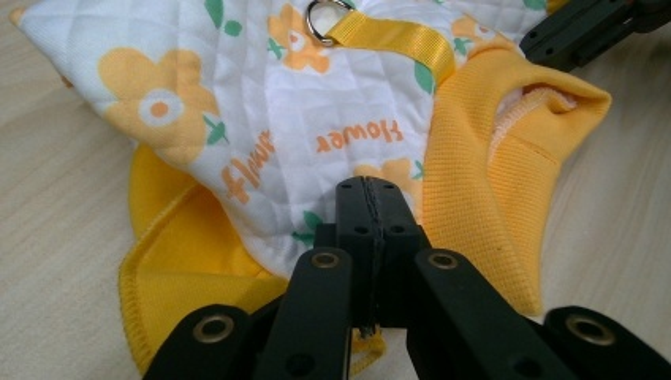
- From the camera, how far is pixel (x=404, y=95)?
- 10.8 centimetres
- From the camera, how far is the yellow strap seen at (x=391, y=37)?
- 12.4 centimetres
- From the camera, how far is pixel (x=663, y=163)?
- 16.9 centimetres
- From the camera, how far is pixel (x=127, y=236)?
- 10.1 centimetres
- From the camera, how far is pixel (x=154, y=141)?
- 7.7 centimetres
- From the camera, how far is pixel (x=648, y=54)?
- 21.0 centimetres
